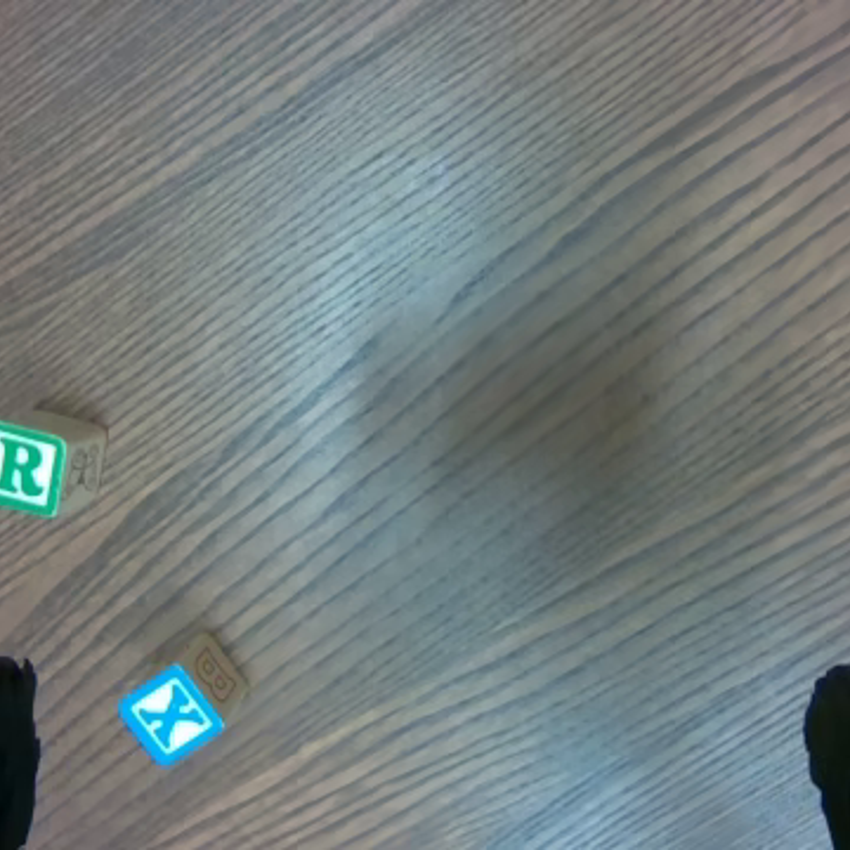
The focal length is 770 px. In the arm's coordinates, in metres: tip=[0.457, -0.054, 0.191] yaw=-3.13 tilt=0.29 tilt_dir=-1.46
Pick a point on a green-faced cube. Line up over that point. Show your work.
Green-faced cube: at (41, 449)
Where the gripper would land: (460, 442)
Gap right in the picture ~ -0.146 m
Gap up in the picture ~ 0.001 m
Picture right, in the arm's axes = (cos(yaw), sin(yaw)) = (cos(-3.13), sin(-3.13)) = (-1.000, -0.012)
Picture up, in the arm's axes = (-sin(yaw), cos(yaw)) = (0.012, -1.000)
Move = gap right * picture right + gap up * picture up = -0.146 * (-1.000, -0.012) + 0.001 * (0.012, -1.000) = (0.146, 0.001) m
Target = tip + move = (0.457, -0.054) + (0.146, 0.001) = (0.603, -0.053) m
Length of the move = sqrt(0.146**2 + 0.001**2) = 0.146 m
Lined up before moving (within 0.02 m)? 0.146 >= 0.02, so no
